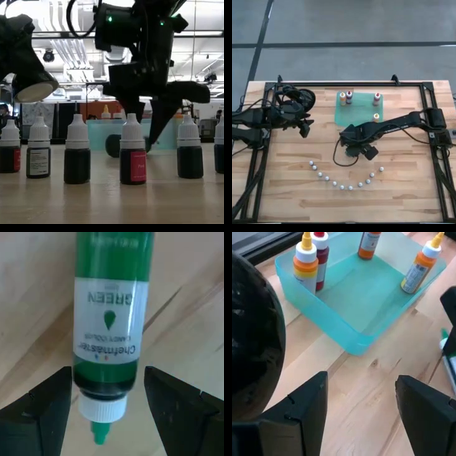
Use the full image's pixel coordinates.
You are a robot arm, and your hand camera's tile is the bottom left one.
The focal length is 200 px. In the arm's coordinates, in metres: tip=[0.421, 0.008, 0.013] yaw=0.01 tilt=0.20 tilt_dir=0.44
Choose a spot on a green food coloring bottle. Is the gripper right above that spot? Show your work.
Green food coloring bottle: at (107, 313)
Spot straight below the gripper: (114, 378)
Offset right in the picture ≈ -0.008 m
Offset up in the picture ≈ 0.036 m
Picture right, in the arm's axes = (cos(yaw), sin(yaw)) = (cos(0.01), sin(0.01)) = (1.000, 0.010)
Picture up, in the arm's axes = (-sin(yaw), cos(yaw)) = (-0.010, 1.000)
Move = offset right × picture right + offset up × picture up = -0.008 × (1.000, 0.010) + 0.036 × (-0.010, 1.000) = (-0.008, 0.036) m
New position = tip + move = (0.421, 0.008) + (-0.008, 0.036) = (0.413, 0.044) m
Length of the move = √((-0.008)² + 0.036²) = 0.037 m
Lined up (within 0.02 m)? 0.037 ≥ 0.02, so no
